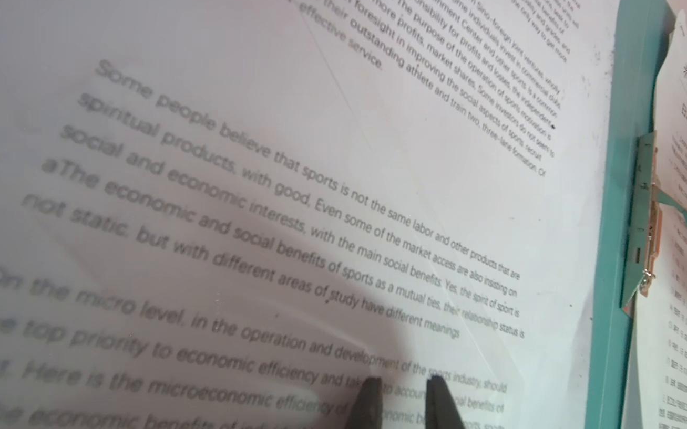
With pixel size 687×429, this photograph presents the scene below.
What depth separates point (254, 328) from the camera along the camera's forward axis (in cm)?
8.8

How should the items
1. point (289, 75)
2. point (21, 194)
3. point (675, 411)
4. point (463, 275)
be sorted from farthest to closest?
1. point (675, 411)
2. point (463, 275)
3. point (289, 75)
4. point (21, 194)

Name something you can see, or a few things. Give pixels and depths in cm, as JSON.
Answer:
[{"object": "printed sheet", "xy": [273, 163], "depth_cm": 9.0}]

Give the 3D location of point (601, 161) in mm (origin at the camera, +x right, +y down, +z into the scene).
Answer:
(131, -25, 160)

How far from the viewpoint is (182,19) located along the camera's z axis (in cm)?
8.2

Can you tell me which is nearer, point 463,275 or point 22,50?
point 22,50

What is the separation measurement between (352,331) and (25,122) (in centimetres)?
7.9

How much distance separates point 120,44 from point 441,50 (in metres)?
0.089

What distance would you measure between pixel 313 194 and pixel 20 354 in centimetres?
5.9

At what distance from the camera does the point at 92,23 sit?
0.076 meters

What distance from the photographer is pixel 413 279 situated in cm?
10.8

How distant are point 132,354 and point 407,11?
0.363 feet

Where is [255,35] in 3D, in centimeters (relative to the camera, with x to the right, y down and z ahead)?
(-2.1, -4.1, 8.9)

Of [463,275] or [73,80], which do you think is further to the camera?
[463,275]

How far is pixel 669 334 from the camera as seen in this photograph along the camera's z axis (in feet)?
0.613

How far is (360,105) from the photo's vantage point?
10.1 cm

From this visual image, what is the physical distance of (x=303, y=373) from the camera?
92 mm

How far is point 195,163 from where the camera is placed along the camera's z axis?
0.083 meters
